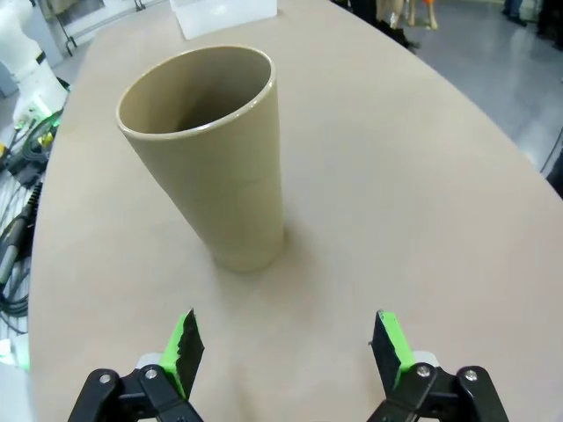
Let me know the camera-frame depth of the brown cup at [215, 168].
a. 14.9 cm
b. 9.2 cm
a
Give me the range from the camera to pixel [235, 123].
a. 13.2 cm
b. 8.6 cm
a
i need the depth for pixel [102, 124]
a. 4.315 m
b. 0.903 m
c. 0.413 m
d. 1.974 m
c
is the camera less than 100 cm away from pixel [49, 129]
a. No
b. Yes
b
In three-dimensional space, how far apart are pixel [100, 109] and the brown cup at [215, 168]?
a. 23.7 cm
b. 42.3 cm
b
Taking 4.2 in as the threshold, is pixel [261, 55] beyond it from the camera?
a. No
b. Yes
b
